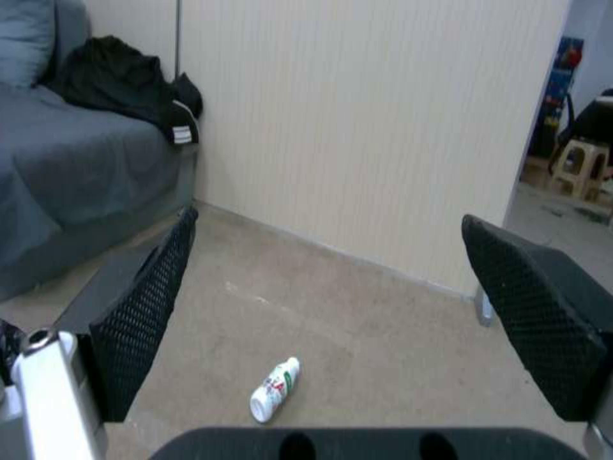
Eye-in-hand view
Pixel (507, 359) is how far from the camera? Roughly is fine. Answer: Close to 36 in.
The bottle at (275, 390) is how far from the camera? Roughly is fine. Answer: Close to 25 in.
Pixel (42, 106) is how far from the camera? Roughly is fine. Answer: Close to 37 in.
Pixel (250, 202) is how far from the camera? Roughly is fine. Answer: Close to 53 in.
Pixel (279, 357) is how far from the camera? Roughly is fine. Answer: Close to 30 in.
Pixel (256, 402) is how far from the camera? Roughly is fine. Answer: Close to 24 in.
